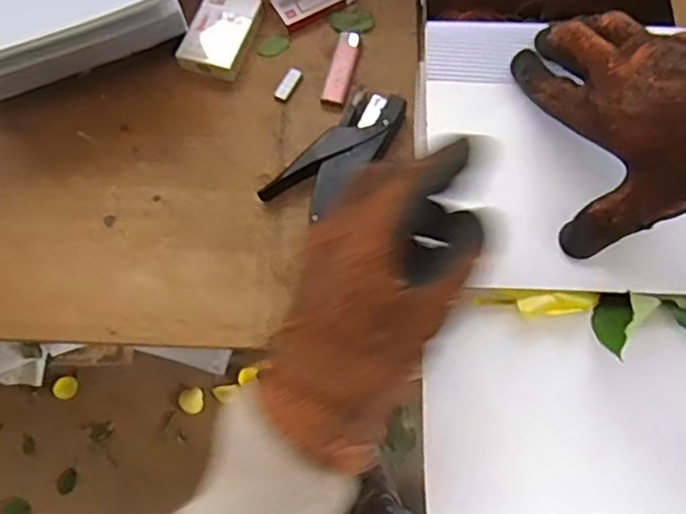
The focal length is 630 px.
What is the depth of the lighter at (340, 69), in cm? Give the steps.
Edge pixels: (354, 31), (331, 106)
Real size ≈ 7.5 cm
Apparent size = √((354 - 331)² + (106 - 31)²) = 78 px
Depth = focal length × real size / apparent size = 630 × 7.5 / 78 = 60.6 cm
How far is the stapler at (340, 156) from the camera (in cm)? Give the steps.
Edge pixels: (265, 202), (378, 93)
Real size ≈ 13.9 cm
Apparent size = √((378 - 265)² + (202 - 93)²) = 157 px
Depth = focal length × real size / apparent size = 630 × 13.9 / 157 = 55.8 cm
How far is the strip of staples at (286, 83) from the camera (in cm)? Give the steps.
Edge pixels: (298, 69), (277, 101)
Real size ≈ 3.7 cm
Apparent size = √((298 - 277)² + (101 - 69)²) = 38 px
Depth = focal length × real size / apparent size = 630 × 3.7 / 38 = 61.3 cm
